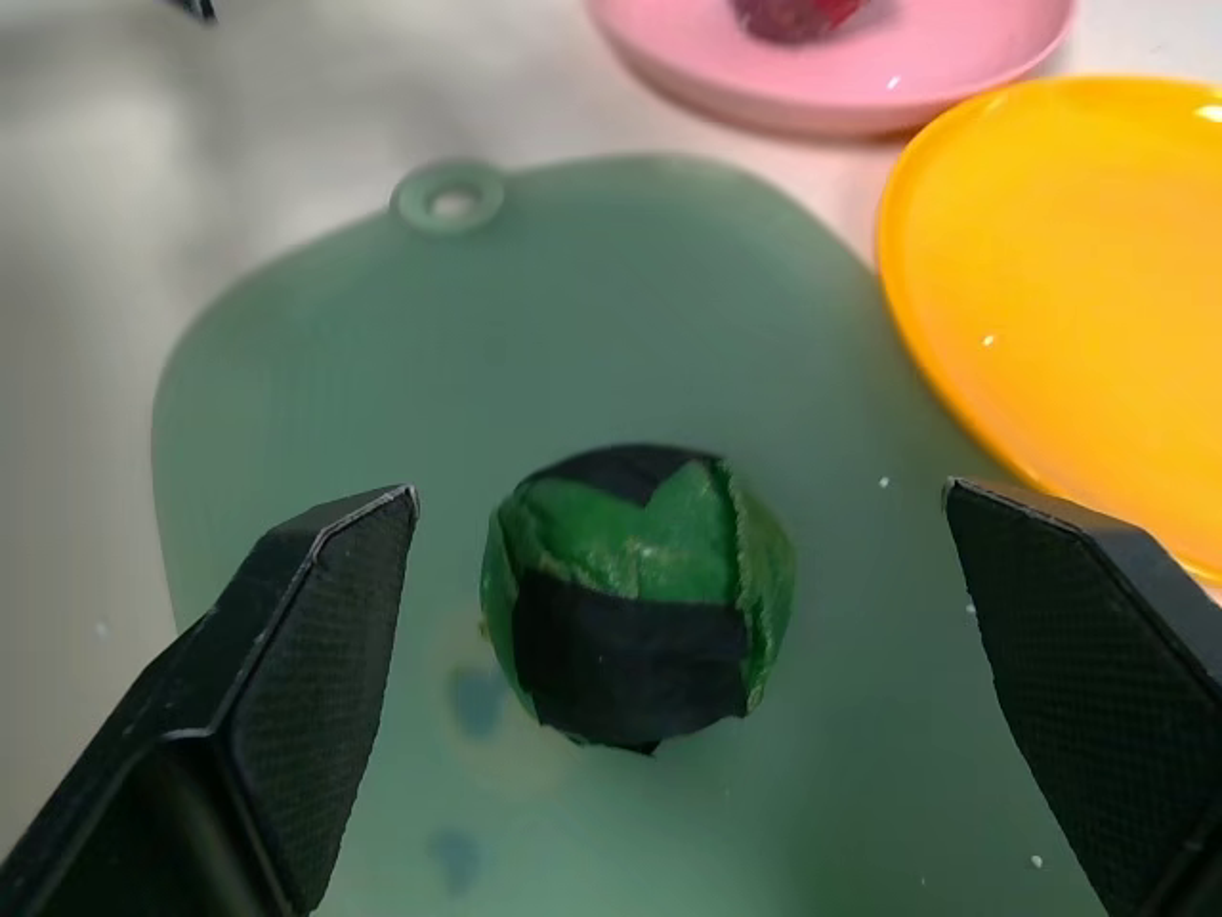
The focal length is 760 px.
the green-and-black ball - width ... 60 mm
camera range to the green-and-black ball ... 128 mm
